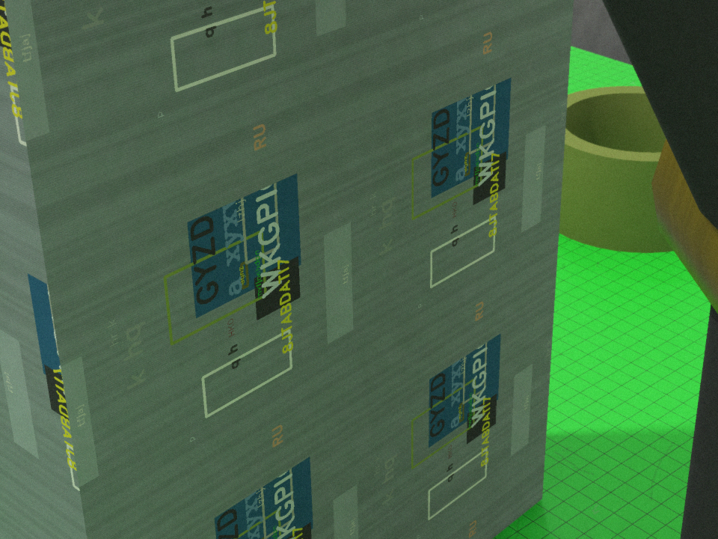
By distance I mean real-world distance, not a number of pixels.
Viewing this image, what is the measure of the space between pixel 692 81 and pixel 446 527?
0.226m

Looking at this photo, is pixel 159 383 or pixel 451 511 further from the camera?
pixel 451 511

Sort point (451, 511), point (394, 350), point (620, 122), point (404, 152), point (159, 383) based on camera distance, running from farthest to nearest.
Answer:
point (620, 122) → point (451, 511) → point (394, 350) → point (404, 152) → point (159, 383)

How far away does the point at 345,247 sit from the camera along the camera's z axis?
33.7 cm

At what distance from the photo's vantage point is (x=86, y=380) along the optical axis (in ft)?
0.935

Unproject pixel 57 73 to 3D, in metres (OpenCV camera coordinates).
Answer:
(-0.058, -0.038, 0.253)

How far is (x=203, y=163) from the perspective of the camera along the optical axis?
11.41 inches

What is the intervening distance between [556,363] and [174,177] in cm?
29.3

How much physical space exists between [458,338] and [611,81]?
0.474m

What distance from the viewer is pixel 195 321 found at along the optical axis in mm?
305

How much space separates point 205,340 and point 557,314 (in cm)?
29.7

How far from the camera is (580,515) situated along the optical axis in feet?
1.508

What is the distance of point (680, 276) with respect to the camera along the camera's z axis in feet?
1.990

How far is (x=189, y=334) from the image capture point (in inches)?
11.98

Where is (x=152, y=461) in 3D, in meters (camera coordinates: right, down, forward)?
(-0.049, 0.045, 0.309)

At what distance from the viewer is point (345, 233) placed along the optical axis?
1.100ft

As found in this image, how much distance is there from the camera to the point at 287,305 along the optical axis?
32.7 centimetres

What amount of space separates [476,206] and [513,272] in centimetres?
3.6

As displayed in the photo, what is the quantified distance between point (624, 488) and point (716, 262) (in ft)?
0.760

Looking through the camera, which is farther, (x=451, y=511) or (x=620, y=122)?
(x=620, y=122)

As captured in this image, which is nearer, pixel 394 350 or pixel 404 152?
pixel 404 152

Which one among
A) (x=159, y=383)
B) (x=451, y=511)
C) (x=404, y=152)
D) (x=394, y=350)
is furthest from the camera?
(x=451, y=511)

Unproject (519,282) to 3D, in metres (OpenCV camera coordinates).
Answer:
(0.050, 0.004, 0.407)
